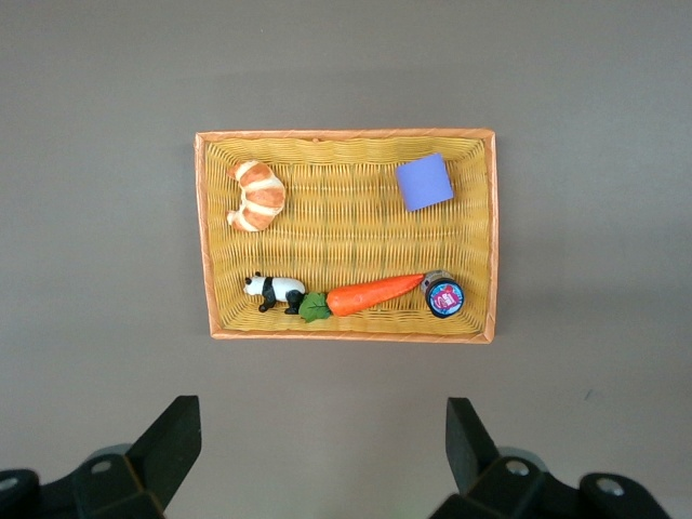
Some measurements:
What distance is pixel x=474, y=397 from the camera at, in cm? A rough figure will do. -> around 65 centimeters
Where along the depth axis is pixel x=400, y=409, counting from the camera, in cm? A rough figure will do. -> around 65 centimeters
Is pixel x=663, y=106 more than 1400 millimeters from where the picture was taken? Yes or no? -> no
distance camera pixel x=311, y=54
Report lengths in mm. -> around 590 millimeters
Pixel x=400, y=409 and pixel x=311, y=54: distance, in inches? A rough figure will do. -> around 21 inches
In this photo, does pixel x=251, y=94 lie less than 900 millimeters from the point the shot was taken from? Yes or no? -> yes
